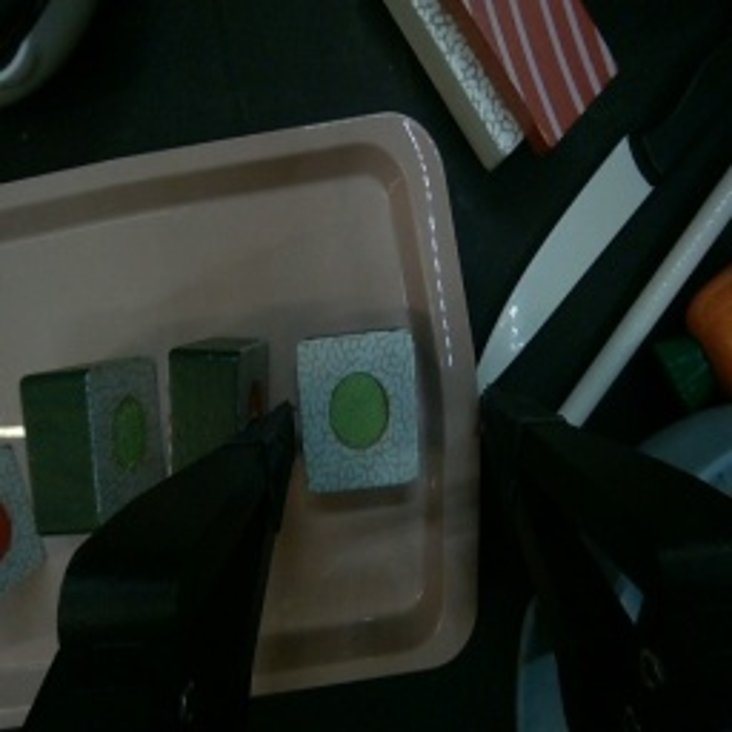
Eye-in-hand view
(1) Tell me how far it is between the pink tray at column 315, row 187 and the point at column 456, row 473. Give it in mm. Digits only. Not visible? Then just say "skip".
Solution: 90
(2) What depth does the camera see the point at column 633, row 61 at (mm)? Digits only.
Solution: 153
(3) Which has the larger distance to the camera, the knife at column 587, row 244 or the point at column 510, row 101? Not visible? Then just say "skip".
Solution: knife at column 587, row 244
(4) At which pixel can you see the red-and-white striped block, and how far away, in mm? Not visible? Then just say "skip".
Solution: column 518, row 52, 129mm
